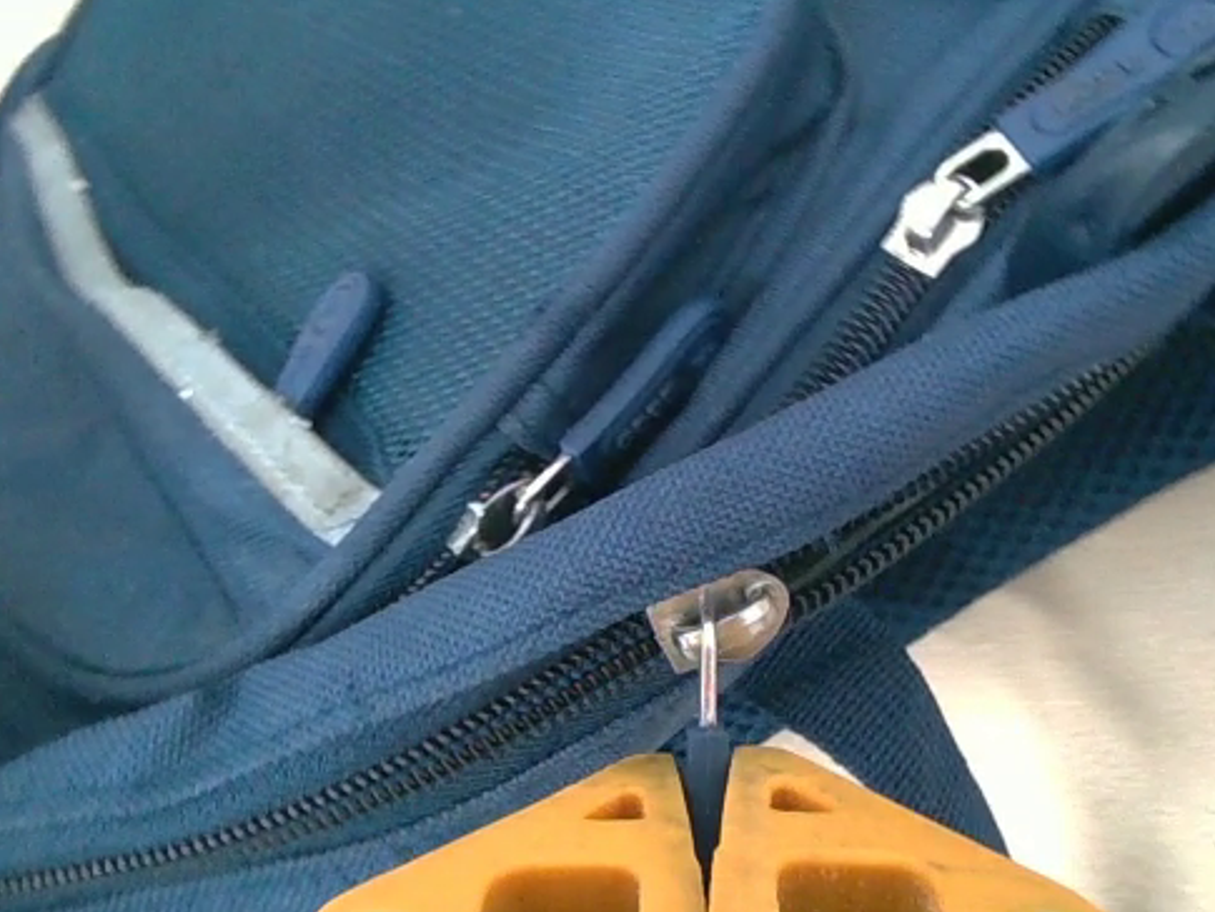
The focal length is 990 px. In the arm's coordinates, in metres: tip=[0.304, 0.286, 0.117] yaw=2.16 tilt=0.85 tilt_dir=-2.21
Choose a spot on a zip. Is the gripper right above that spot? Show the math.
Zip: pixel (417, 757)
Where the gripper would land: (920, 789)
Gap right in the picture ≈ -0.034 m
Gap up in the picture ≈ 0.005 m
Picture right, in the arm's axes = (cos(yaw), sin(yaw)) = (cos(2.16), sin(2.16)) = (-0.556, 0.831)
Picture up, in the arm's axes = (-sin(yaw), cos(yaw)) = (-0.831, -0.556)
Move = gap right × picture right + gap up × picture up = -0.034 × (-0.556, 0.831) + 0.005 × (-0.831, -0.556) = (0.015, -0.031) m
Target = tip + move = (0.304, 0.286) + (0.015, -0.031) = (0.319, 0.255) m
Distance to move = √(0.015² + (-0.031)²) = 0.034 m
Lined up (within 0.02 m)? 0.034 ≥ 0.02, so no
